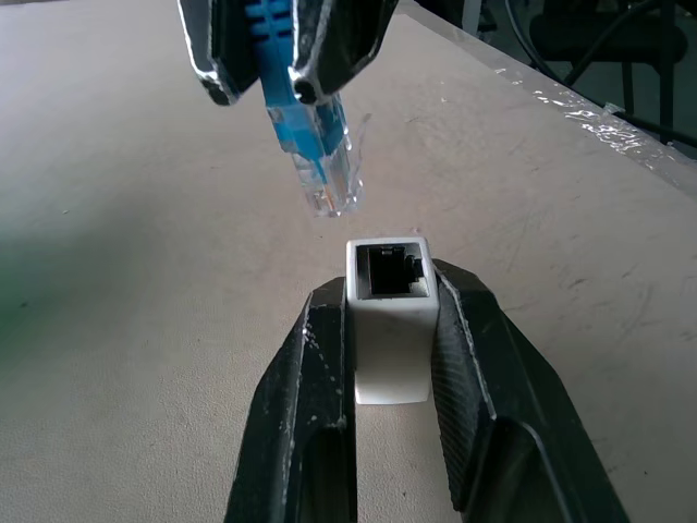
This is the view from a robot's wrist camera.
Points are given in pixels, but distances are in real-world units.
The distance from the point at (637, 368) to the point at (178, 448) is 0.11 m.
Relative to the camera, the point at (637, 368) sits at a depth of 0.10 m.
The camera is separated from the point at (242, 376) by 0.11 m.
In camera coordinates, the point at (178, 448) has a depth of 0.10 m.
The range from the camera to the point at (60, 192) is 0.18 m.
